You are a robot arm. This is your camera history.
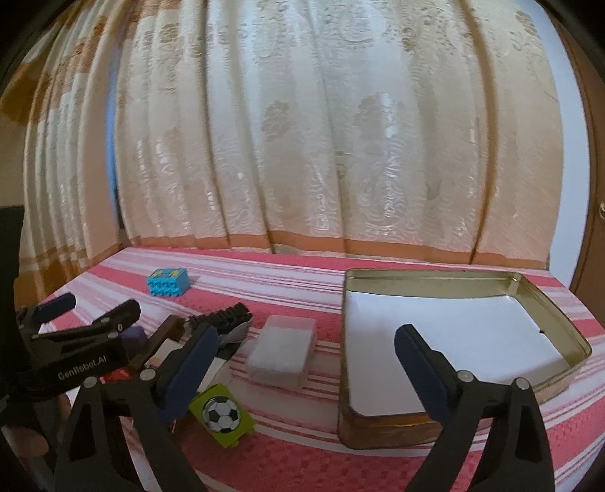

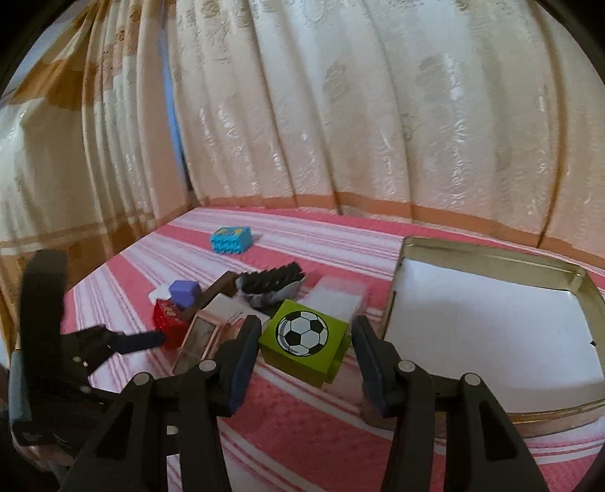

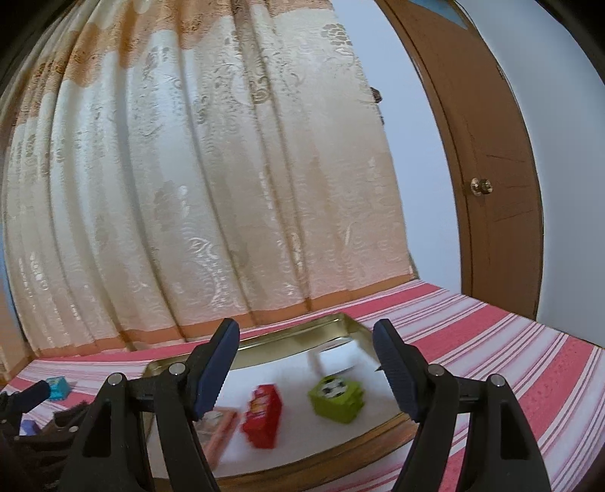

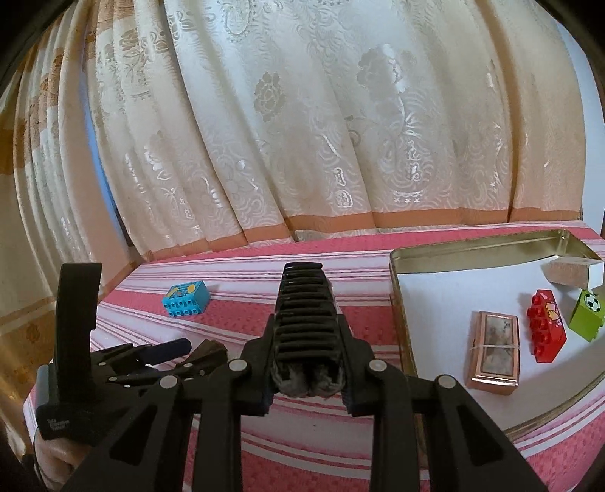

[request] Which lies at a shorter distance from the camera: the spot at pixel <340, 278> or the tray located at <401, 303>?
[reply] Between the spot at pixel <340, 278> and the tray located at <401, 303>, the lens is nearest to the tray located at <401, 303>.
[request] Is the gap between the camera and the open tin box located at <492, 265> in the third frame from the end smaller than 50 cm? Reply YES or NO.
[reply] YES
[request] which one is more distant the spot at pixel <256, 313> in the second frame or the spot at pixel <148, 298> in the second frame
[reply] Between the spot at pixel <256, 313> in the second frame and the spot at pixel <148, 298> in the second frame, the object deeper in the scene is the spot at pixel <148, 298> in the second frame.
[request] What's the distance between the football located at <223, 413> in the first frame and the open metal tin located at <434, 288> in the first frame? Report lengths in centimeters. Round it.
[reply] The Euclidean distance from the football located at <223, 413> in the first frame to the open metal tin located at <434, 288> in the first frame measures 29 cm.
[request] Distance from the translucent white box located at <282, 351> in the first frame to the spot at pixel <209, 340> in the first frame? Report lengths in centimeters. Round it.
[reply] The spot at pixel <209, 340> in the first frame and the translucent white box located at <282, 351> in the first frame are 11 cm apart.
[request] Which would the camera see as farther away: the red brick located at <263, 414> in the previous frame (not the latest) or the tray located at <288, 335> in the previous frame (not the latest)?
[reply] Of the red brick located at <263, 414> in the previous frame (not the latest) and the tray located at <288, 335> in the previous frame (not the latest), the one farther from the camera is the tray.
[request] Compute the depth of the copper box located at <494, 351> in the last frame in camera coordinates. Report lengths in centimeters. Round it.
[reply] The z-distance from the camera to the copper box located at <494, 351> in the last frame is 12 cm.
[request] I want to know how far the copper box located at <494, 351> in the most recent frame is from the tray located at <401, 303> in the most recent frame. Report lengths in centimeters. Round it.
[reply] The straight-line distance between the copper box located at <494, 351> in the most recent frame and the tray located at <401, 303> in the most recent frame is 9 cm.
